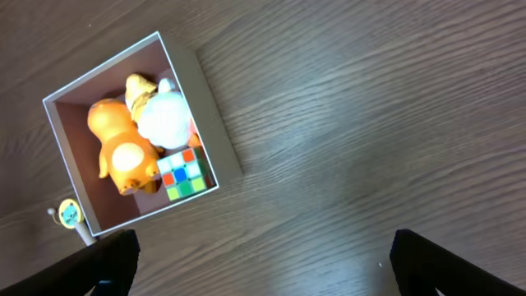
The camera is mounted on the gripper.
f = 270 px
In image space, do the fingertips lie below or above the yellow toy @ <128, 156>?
below
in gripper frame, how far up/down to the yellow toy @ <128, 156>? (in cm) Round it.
down: 9 cm
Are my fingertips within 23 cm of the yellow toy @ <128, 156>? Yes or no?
no
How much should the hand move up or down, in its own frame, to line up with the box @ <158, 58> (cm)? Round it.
up: 3 cm
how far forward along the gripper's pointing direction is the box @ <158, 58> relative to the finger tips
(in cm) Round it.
about 31 cm
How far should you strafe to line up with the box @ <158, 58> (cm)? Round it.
left: 14 cm
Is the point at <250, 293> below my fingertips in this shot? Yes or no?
yes
